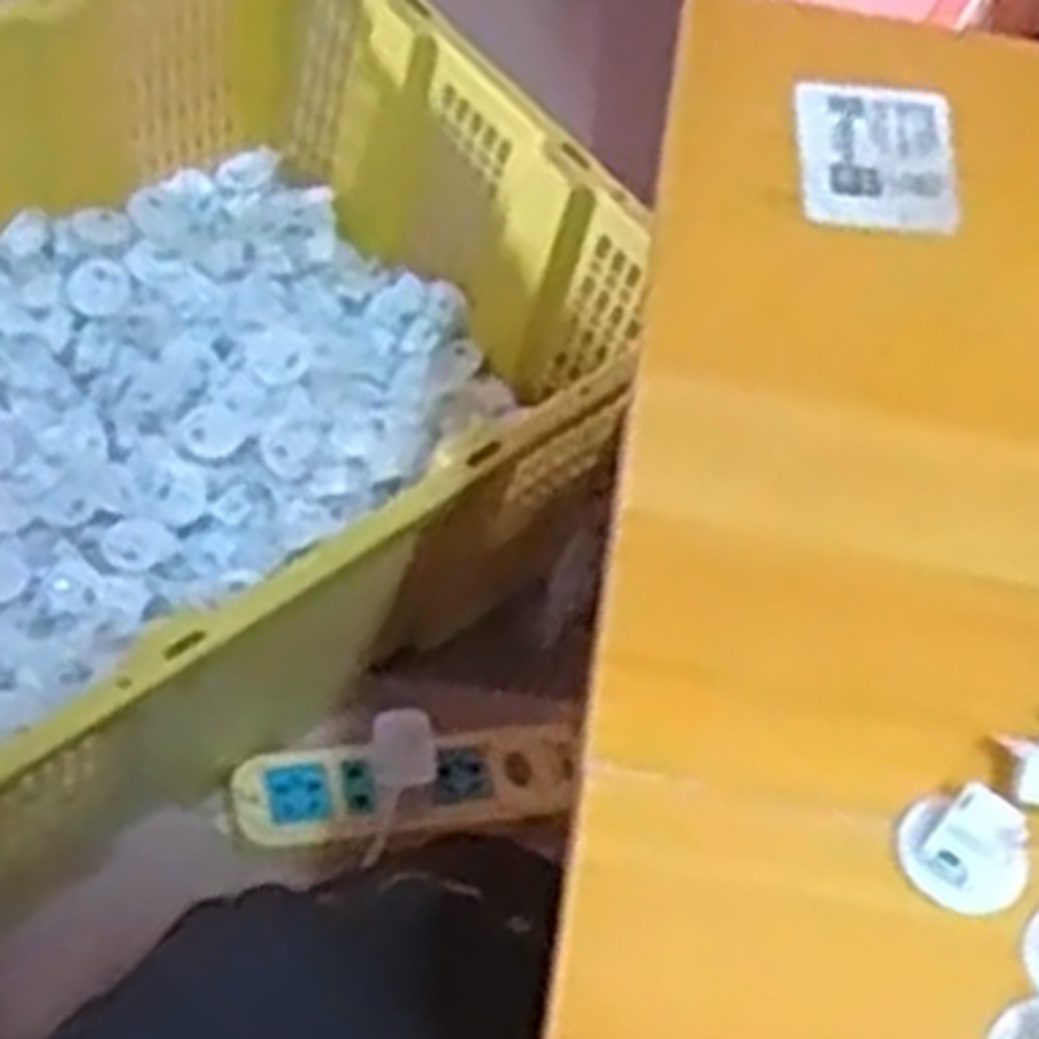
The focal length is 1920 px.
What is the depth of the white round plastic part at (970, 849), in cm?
48.9
